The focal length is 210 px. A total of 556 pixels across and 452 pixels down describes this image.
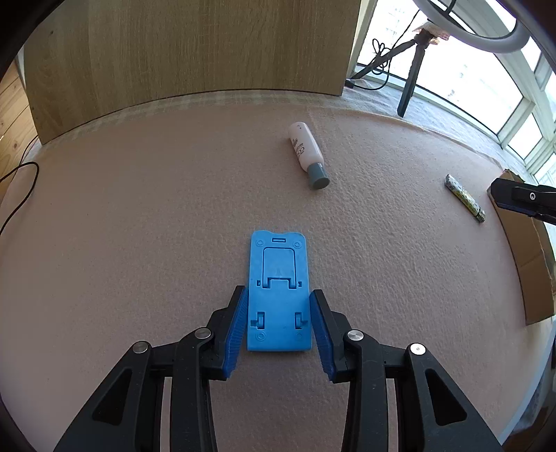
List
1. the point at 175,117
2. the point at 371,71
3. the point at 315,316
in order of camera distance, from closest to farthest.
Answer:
the point at 315,316 < the point at 175,117 < the point at 371,71

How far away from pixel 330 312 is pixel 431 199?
20.3 centimetres

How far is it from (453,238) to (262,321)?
0.22 m

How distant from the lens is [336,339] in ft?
0.25

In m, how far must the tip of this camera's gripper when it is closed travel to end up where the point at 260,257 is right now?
0.03

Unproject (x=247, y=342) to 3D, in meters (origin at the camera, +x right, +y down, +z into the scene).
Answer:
(-0.017, 0.061, 0.112)

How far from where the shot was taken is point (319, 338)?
0.291 feet

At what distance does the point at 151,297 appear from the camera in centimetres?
12.4

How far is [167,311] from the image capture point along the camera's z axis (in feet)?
0.40

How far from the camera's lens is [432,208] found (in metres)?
0.19

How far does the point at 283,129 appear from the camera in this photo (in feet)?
0.71

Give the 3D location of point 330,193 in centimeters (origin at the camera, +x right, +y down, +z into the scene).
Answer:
(4.7, -3.8, 18.0)

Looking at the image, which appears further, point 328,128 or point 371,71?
point 371,71

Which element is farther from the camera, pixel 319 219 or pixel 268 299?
pixel 319 219

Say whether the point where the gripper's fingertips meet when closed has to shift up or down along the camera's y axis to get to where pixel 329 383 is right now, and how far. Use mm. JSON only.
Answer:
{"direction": "down", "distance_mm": 60}

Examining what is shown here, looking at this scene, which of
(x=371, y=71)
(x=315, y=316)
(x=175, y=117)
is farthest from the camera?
(x=371, y=71)

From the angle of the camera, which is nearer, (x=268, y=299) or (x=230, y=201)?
(x=268, y=299)

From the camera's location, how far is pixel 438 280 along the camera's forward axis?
0.15 metres

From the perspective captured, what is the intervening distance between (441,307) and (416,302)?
33 mm

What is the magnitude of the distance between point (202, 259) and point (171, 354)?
80 millimetres

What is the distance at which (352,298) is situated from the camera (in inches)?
5.52

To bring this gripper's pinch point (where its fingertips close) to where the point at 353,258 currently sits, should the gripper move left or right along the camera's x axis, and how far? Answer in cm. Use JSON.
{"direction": "right", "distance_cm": 5.8}

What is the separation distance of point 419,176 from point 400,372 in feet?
0.78

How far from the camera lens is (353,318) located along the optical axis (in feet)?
0.44

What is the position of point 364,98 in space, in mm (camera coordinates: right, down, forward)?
(155, -246, 299)

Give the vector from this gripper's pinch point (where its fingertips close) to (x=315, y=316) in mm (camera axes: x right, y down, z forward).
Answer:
(20, 6, -27)

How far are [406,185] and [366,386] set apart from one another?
0.715 feet
